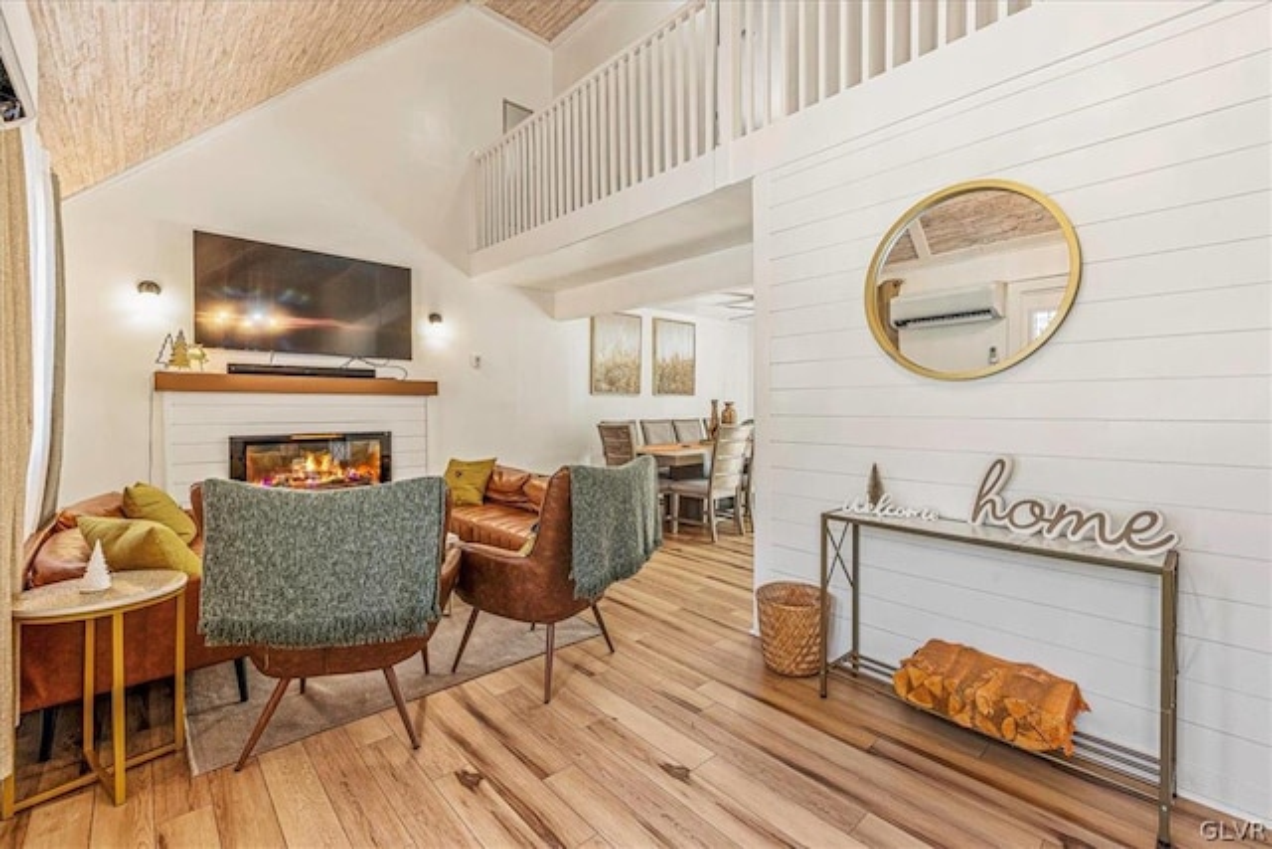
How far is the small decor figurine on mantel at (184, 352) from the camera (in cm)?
393.2
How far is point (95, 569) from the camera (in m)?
1.737
